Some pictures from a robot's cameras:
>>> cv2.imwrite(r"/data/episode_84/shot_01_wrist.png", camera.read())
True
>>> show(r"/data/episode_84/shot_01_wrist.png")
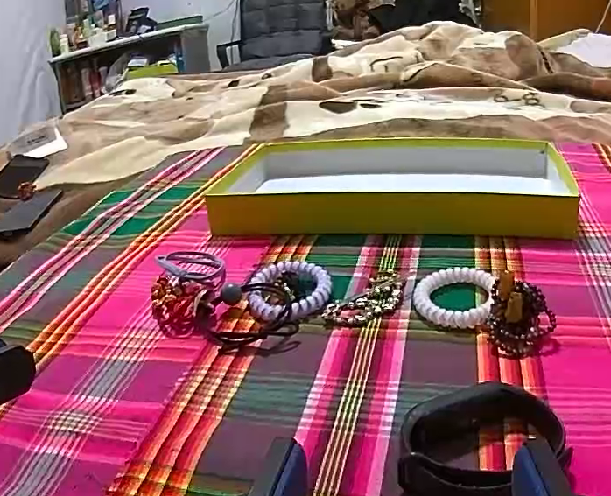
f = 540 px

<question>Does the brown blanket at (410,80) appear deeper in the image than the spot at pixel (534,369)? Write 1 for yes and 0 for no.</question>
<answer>1</answer>
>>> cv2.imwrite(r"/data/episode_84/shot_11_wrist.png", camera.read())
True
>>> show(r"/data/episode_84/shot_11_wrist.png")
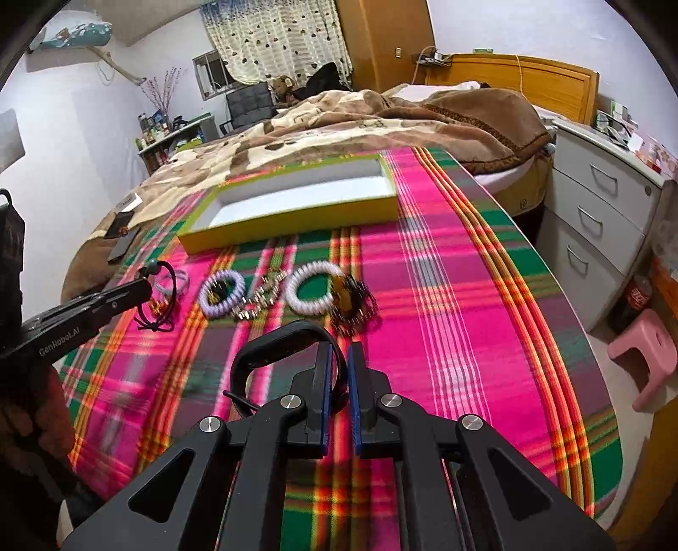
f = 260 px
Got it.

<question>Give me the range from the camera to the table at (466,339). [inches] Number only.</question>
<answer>6.4</answer>
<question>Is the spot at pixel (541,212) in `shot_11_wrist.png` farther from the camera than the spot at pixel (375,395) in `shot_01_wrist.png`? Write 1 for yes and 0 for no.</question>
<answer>1</answer>
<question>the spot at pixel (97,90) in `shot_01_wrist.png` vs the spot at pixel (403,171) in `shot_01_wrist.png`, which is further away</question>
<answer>spot at pixel (97,90) in `shot_01_wrist.png`</answer>
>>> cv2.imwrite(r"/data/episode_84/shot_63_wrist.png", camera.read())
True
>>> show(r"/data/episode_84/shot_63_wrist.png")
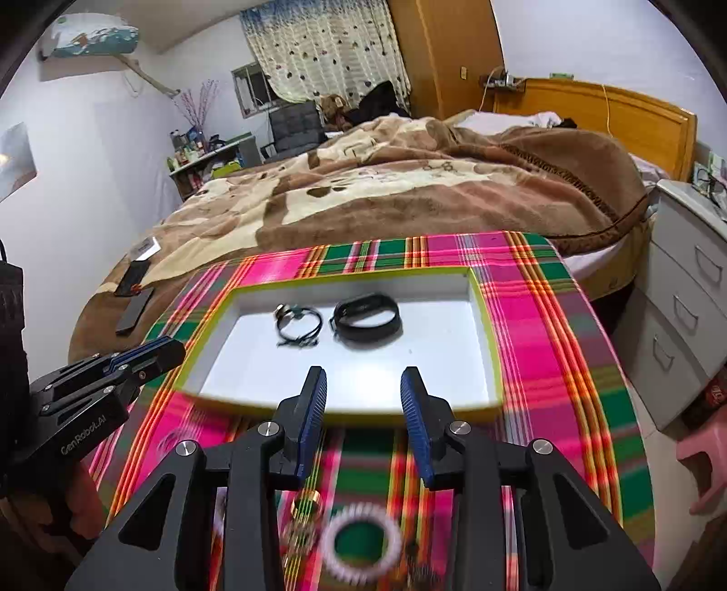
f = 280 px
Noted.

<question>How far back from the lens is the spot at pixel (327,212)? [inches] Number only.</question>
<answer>25.9</answer>
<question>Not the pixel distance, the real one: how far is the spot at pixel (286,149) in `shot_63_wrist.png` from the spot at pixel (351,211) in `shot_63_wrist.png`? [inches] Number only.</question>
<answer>76.0</answer>
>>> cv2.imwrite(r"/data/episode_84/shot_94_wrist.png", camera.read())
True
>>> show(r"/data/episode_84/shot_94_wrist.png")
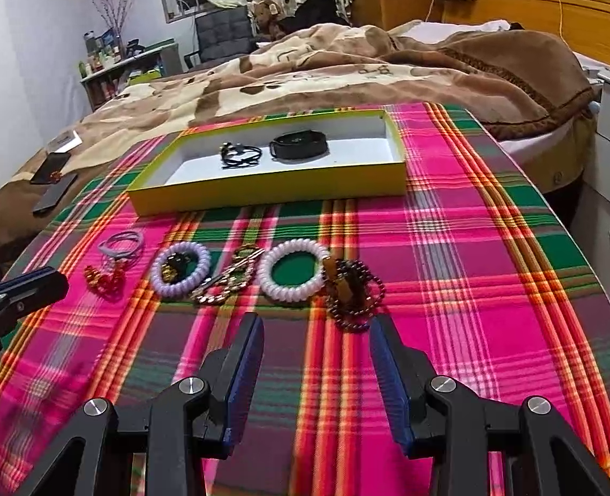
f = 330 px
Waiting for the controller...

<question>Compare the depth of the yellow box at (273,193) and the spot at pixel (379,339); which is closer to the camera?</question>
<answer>spot at pixel (379,339)</answer>
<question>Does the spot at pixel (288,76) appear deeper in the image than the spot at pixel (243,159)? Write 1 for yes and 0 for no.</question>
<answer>1</answer>
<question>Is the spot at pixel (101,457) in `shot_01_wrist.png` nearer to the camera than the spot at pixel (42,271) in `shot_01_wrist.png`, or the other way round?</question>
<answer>spot at pixel (101,457) in `shot_01_wrist.png`</answer>
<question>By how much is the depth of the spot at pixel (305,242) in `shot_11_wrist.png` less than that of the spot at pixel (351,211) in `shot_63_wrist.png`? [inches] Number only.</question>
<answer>14.2</answer>
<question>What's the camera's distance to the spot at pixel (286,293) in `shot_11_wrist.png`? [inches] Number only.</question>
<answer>8.6</answer>
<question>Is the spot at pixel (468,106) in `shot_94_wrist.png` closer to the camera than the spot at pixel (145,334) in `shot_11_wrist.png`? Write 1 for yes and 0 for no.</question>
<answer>0</answer>
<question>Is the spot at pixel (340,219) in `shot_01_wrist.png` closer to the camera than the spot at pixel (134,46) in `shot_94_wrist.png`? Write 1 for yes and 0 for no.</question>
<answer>1</answer>
